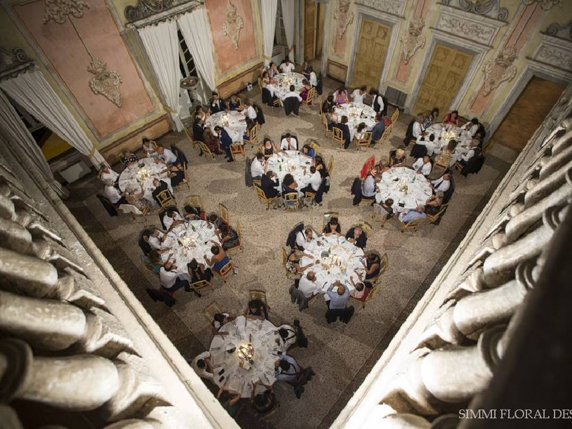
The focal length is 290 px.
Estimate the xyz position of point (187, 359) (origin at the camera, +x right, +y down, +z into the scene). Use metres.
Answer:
(-1.55, 2.28, 4.62)

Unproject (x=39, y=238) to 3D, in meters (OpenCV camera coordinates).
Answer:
(-1.67, 0.17, 2.02)

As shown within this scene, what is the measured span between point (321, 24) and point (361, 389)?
36.4ft

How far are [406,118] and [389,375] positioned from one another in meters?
7.93

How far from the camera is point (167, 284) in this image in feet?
15.8

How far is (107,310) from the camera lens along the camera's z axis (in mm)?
2126

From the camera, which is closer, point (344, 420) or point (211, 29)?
point (344, 420)

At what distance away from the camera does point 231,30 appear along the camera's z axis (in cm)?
801

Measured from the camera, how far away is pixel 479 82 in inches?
268

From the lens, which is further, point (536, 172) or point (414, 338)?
point (536, 172)

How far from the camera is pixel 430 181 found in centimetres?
577

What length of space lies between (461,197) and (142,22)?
793 cm

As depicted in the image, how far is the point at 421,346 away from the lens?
5.73 feet

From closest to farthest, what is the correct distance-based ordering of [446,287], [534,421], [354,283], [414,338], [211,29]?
[534,421] → [414,338] → [446,287] → [354,283] → [211,29]

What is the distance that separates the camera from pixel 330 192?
669 centimetres

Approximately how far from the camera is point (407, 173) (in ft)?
19.2

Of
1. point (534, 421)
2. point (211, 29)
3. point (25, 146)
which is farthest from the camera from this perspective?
point (211, 29)

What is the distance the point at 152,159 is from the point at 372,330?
5537 mm

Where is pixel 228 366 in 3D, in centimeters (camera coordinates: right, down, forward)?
(-77, 205, 395)

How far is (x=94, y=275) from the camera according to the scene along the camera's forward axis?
2.58m

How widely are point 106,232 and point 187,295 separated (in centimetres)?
245

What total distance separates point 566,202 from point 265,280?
4.63 m

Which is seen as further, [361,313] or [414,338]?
[361,313]
